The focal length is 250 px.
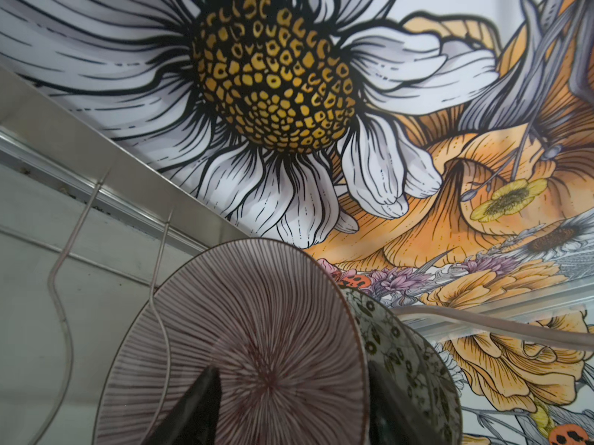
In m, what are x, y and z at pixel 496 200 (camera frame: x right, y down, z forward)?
(0.203, -0.021, 0.258)

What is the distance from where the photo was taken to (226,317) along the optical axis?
0.431ft

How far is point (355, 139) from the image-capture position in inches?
7.46

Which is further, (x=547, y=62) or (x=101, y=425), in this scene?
(x=547, y=62)

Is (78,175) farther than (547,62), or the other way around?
(547,62)

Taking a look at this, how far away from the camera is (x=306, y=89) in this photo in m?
0.159

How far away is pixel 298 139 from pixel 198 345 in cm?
14.0

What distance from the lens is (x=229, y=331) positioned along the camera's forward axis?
0.132 metres

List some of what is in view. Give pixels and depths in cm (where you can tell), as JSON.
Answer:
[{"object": "pink striped bowl", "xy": [253, 327]}, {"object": "black-and-white floral bowl", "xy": [406, 346], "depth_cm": 13.8}]

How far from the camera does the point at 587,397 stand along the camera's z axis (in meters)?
0.394

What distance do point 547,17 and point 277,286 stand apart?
201 mm

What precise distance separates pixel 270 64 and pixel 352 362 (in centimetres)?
14.8

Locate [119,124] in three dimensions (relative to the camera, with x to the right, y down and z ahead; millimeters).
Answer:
(-116, -60, 165)

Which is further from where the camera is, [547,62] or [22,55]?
[547,62]

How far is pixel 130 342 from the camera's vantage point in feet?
0.371

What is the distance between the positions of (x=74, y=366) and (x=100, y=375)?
0.013 metres

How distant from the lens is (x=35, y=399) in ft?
0.338

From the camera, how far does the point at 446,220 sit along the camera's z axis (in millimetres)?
277
